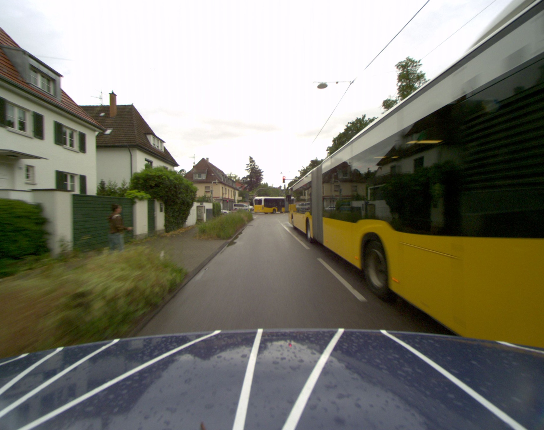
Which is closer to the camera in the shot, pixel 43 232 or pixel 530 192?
pixel 530 192

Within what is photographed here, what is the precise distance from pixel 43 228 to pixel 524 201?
8.58 meters

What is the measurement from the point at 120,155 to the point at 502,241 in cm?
2655

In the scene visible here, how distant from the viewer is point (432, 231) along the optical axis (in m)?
3.49

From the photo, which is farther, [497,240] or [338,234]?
[338,234]

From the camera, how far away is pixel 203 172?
5582 cm

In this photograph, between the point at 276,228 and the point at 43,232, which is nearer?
the point at 43,232

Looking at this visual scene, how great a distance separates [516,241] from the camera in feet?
5.52

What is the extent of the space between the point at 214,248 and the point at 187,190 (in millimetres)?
6139

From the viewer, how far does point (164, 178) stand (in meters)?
11.9

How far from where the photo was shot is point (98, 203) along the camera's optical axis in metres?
7.86

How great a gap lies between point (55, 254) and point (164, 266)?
165 inches

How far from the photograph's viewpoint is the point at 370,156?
12.5 feet

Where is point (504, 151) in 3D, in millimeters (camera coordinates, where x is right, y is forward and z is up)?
(1743, 1881, 480)

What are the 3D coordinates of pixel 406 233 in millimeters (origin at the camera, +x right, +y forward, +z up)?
(1665, 3085, -229)

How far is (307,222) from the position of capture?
9.80 metres

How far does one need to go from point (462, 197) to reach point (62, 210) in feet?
27.8

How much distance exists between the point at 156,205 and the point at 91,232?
4556 millimetres

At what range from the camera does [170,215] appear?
43.9 feet

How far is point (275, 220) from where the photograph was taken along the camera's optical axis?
25.9 metres

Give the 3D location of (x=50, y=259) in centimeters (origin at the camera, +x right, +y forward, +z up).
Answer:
(-580, 602, -116)

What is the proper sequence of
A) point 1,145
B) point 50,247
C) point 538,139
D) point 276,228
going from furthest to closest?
point 276,228
point 1,145
point 50,247
point 538,139

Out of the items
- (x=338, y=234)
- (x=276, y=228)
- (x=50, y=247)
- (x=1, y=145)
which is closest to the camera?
(x=338, y=234)
